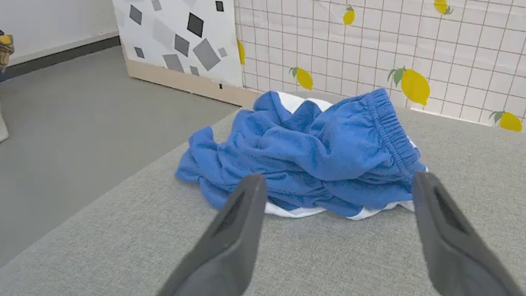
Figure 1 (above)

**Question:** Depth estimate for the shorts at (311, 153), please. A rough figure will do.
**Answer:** 278 mm

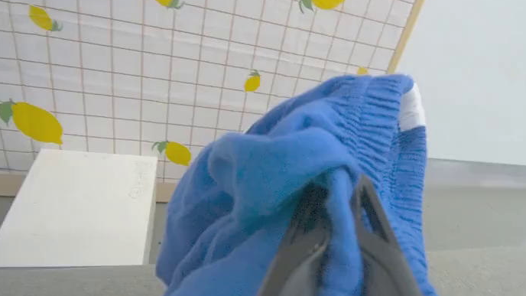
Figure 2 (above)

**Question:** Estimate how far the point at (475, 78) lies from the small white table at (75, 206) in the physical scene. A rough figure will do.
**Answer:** 1078 mm

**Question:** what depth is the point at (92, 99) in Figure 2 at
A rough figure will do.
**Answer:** 761 mm

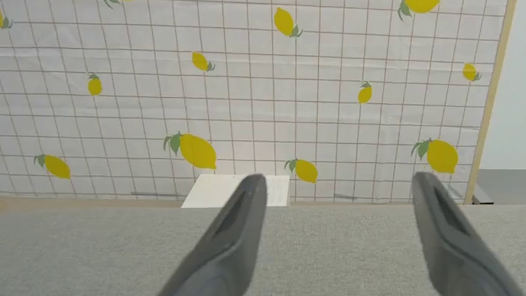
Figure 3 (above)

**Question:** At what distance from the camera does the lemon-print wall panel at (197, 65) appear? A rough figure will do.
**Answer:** 834 mm

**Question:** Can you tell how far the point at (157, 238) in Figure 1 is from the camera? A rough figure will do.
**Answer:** 314 mm

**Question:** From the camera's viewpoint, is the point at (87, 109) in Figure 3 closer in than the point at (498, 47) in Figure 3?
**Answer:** No

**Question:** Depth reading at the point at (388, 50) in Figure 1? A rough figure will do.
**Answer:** 956 mm

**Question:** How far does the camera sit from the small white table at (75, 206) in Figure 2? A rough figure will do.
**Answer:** 716 mm

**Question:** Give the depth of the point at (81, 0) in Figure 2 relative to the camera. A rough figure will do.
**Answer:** 654 mm

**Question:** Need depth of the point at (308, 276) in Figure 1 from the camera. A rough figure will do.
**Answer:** 260 mm

